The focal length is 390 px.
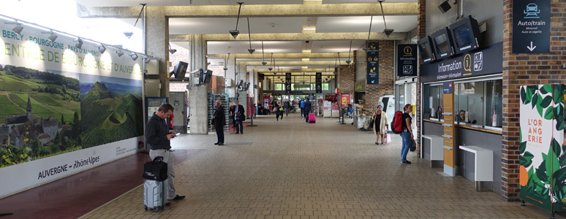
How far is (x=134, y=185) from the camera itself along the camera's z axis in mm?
6672

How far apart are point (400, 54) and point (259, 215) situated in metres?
7.48

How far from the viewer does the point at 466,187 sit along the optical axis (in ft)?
20.9

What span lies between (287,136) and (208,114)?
3.65 metres

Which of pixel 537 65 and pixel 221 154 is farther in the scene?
pixel 221 154

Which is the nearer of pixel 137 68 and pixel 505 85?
pixel 505 85

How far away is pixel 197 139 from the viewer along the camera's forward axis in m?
14.5

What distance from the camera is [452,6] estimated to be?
25.4ft

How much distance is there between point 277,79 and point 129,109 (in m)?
45.5

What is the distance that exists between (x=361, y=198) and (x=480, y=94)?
3127mm

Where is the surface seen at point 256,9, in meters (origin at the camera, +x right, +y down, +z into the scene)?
(-0.79, -2.98, 11.56)

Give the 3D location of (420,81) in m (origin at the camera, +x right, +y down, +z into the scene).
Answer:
(3.30, -0.68, 9.37)

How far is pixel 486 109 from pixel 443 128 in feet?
4.83

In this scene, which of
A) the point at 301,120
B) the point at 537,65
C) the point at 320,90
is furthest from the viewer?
the point at 320,90

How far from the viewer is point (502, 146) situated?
5637 millimetres

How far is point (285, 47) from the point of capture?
20.1m

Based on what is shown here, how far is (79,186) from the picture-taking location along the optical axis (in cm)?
652

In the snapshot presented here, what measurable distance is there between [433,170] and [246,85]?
63.3 feet

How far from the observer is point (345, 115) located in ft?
94.2

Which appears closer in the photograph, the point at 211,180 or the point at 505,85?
the point at 505,85

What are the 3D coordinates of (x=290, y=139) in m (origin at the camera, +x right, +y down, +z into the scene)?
(0.28, 1.09, 14.37)

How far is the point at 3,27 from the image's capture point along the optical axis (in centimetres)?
574

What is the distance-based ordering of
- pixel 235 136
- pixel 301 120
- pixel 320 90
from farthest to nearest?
pixel 320 90 → pixel 301 120 → pixel 235 136
